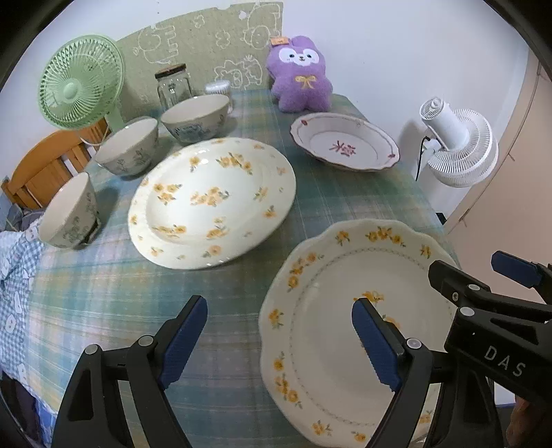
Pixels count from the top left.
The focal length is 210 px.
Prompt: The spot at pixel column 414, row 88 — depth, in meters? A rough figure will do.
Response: 0.44 m

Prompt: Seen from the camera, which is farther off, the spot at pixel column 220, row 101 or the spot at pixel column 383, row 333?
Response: the spot at pixel column 220, row 101

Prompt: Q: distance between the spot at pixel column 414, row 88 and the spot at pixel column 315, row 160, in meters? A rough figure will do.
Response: 0.55 m

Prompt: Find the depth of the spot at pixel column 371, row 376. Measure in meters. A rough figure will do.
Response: 0.14 m

